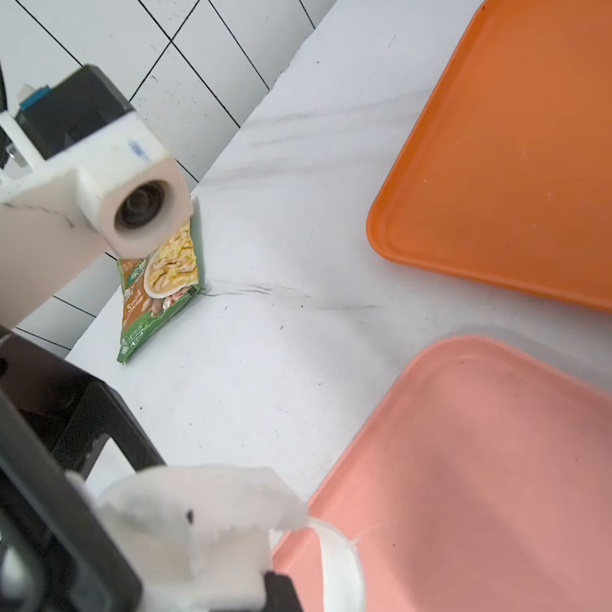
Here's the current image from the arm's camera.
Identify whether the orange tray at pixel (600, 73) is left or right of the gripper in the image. Right
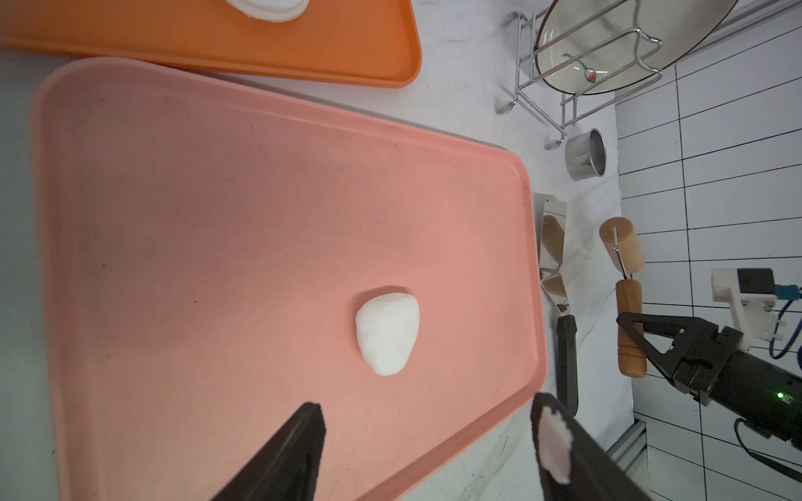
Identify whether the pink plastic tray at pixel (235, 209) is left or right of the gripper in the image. Left
